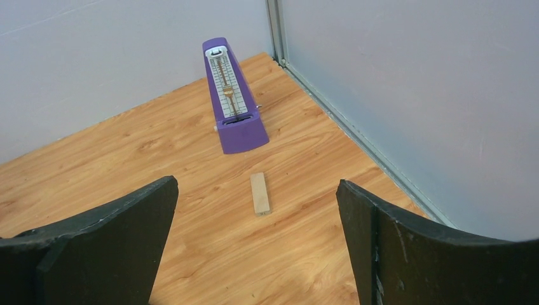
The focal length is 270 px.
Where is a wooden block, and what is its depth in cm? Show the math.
Position in the image: (259, 193)
Opposite edges: (255, 173), (264, 215)
Size in the image = √((264 − 255)² + (215 − 173)²) = 43 px
Physical size ≈ 7.5 cm
Distance from the camera = focal length × physical size ÷ size in the image = 270 × 7.5 ÷ 43 = 47.1 cm
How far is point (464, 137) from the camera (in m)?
0.330
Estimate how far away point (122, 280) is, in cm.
9.4
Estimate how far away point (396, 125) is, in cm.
43.3
